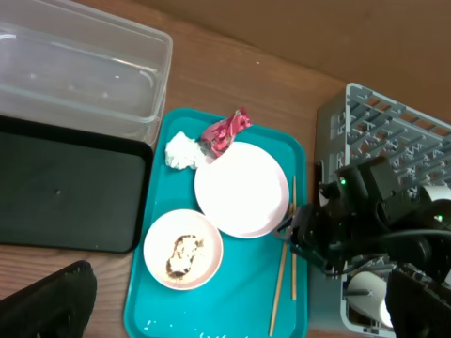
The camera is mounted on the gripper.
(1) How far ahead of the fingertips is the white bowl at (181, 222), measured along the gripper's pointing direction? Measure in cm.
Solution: approximately 33.3 centimeters
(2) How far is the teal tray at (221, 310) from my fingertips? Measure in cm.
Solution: approximately 44.4 centimeters
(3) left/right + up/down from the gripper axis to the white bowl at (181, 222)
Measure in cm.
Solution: 9.8 centimeters left; 21.9 centimeters down
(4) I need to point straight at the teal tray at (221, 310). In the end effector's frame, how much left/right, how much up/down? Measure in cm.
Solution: 3.4 centimeters left; 34.9 centimeters down
